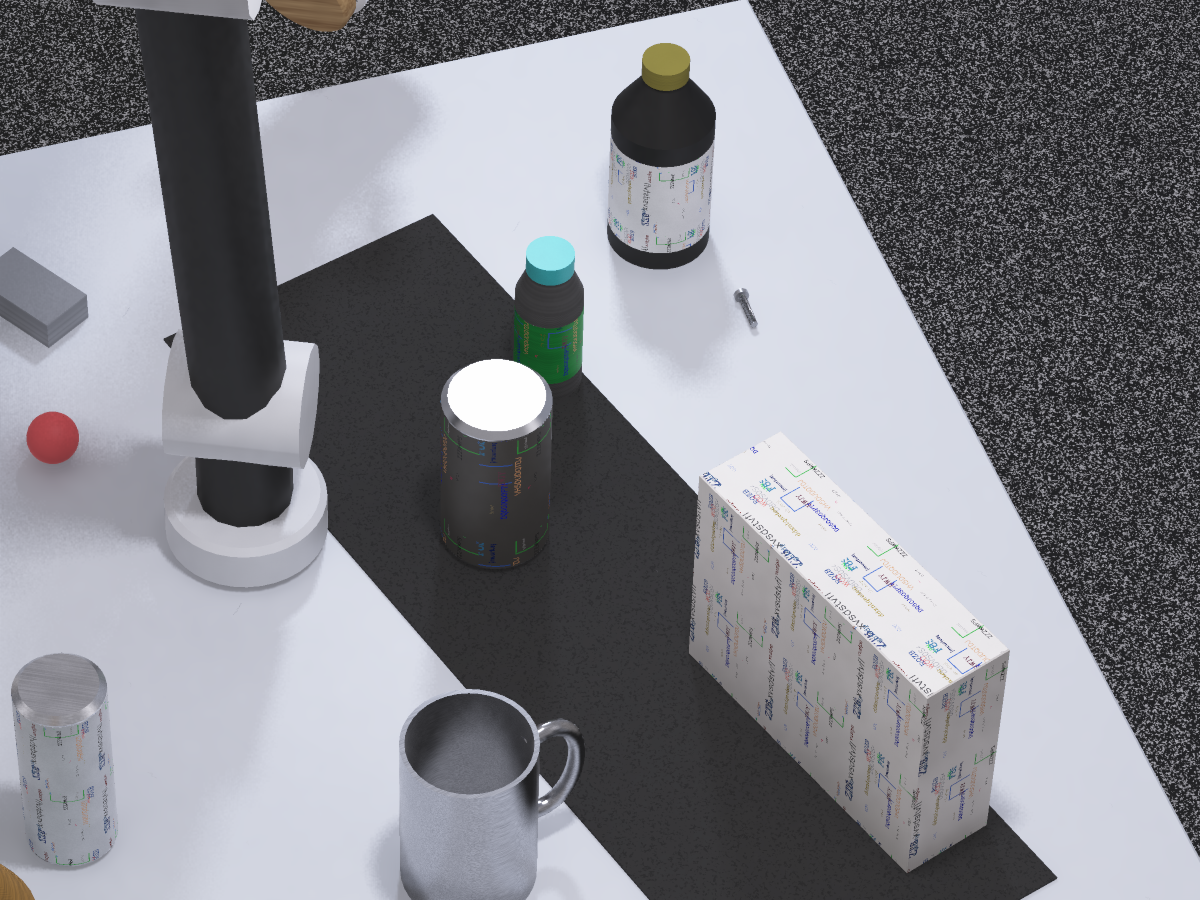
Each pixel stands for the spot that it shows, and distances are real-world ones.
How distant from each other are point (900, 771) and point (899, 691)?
63mm

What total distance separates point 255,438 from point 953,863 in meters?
0.474

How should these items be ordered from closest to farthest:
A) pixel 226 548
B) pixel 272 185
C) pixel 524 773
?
pixel 524 773 → pixel 226 548 → pixel 272 185

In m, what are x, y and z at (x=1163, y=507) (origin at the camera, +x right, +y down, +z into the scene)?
(0.462, 0.047, 3.964)

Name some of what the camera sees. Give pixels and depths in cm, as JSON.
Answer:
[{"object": "can", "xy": [65, 758], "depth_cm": 268.2}, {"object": "mug", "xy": [476, 795], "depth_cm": 265.6}]

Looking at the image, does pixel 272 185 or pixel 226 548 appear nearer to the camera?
pixel 226 548

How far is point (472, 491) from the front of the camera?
286.5 centimetres

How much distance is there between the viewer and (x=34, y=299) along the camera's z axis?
3.035 metres

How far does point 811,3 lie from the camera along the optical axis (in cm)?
437.0

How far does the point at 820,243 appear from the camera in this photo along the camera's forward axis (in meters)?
3.115

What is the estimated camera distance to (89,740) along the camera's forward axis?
268.0cm

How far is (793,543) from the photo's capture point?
2726mm

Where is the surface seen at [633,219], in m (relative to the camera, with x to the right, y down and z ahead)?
(0.021, -0.146, 3.068)

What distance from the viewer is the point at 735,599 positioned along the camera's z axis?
2792mm

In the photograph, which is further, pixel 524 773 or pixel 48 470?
pixel 48 470

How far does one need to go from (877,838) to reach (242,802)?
0.367 metres

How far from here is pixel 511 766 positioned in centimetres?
273.9

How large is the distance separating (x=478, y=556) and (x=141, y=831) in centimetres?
27.7
